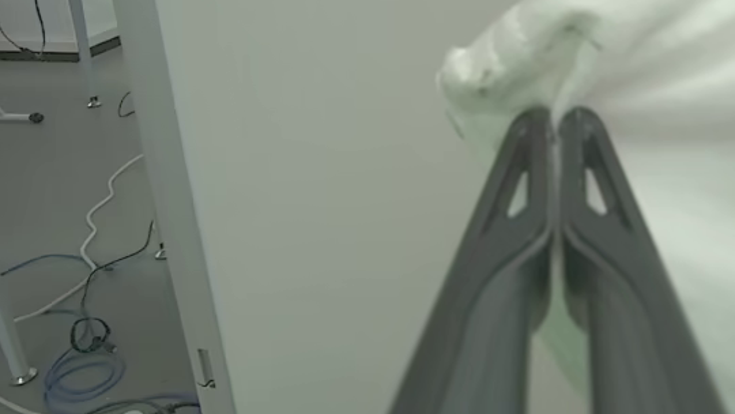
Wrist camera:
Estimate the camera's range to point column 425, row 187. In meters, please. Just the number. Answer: 0.41
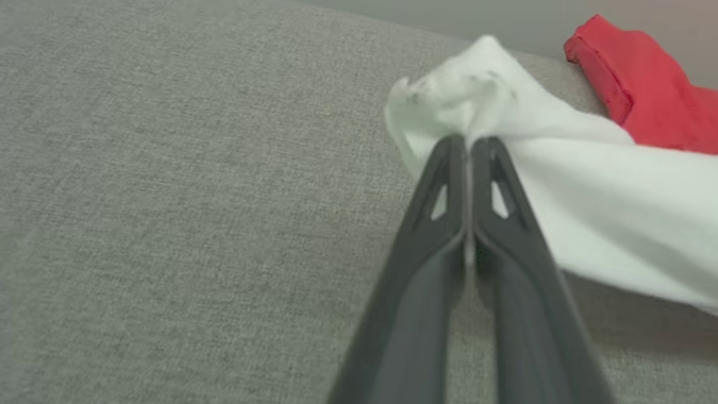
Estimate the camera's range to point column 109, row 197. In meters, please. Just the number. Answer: 0.19
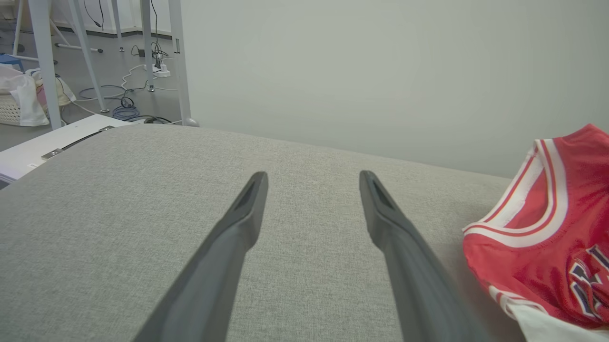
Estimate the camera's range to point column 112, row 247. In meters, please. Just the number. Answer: 0.21
